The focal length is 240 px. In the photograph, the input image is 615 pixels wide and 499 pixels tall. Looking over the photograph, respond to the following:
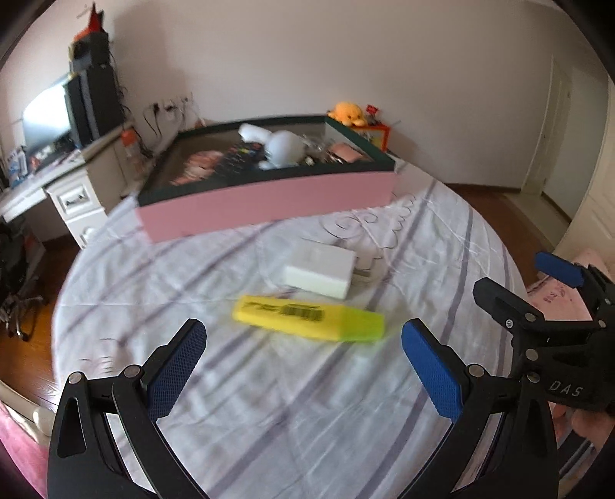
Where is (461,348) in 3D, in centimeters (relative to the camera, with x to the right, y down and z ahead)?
(12.0, 7.2, 13.8)

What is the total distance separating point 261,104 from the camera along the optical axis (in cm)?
107.6

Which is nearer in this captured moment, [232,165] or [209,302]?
[209,302]

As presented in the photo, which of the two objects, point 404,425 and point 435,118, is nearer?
point 404,425

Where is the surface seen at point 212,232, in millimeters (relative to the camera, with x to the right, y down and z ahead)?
(-91, -20, 230)

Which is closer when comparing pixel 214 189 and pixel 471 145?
pixel 214 189

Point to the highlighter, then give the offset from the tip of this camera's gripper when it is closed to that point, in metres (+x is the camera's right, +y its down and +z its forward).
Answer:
(308, 318), offset (0.004, 0.008, 0.021)

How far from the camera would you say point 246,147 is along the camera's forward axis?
0.296 meters

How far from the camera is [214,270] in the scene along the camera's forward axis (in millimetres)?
195

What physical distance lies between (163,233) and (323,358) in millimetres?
195

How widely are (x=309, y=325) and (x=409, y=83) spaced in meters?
1.606

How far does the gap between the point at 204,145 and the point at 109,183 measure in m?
0.785

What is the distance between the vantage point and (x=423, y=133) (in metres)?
1.362

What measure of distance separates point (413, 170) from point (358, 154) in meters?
0.137

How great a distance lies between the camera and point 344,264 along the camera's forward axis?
0.178 meters

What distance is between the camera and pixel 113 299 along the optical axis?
16.2 centimetres

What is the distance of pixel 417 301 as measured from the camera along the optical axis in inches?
6.77

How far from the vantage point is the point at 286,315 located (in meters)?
0.154
